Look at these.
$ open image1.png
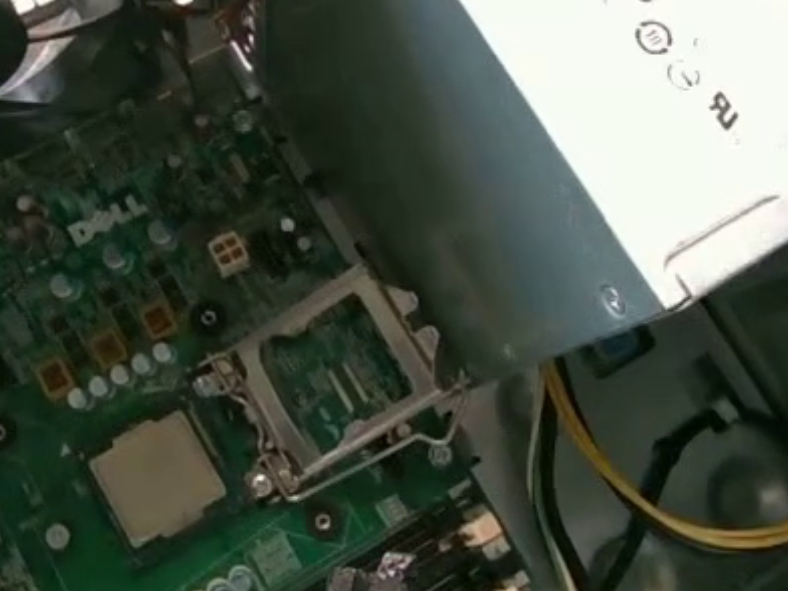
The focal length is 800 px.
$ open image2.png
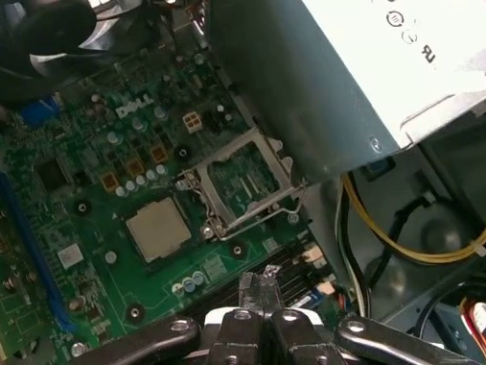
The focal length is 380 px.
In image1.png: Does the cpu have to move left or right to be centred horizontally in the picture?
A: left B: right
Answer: B
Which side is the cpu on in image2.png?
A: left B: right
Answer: A
